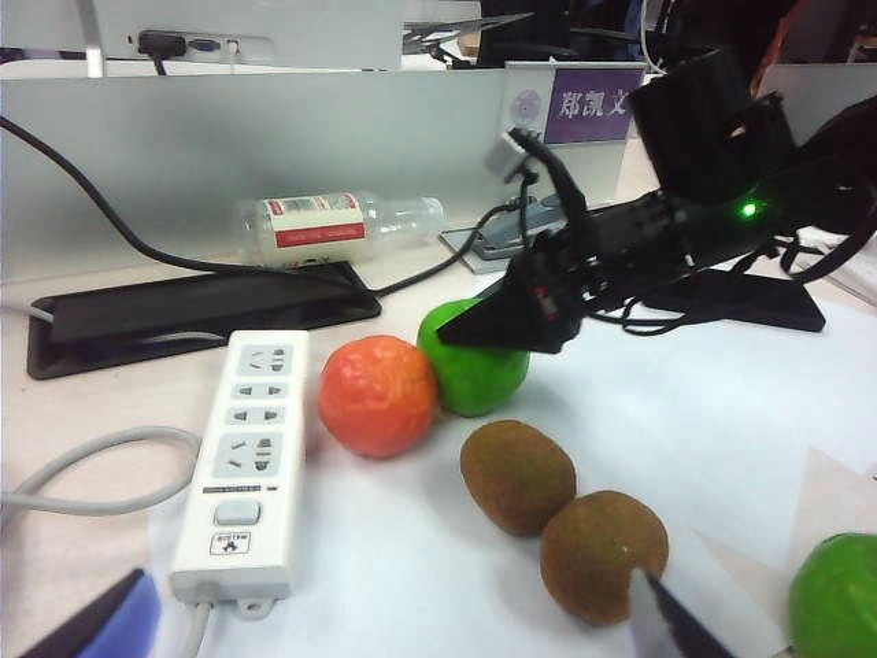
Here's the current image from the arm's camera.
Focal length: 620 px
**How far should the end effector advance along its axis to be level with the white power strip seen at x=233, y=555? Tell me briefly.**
Still 5.5 inches.

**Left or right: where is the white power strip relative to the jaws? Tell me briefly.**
left

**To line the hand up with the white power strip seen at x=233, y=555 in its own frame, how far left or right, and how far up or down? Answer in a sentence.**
You'd move 3.7 inches left and 6.1 inches down.

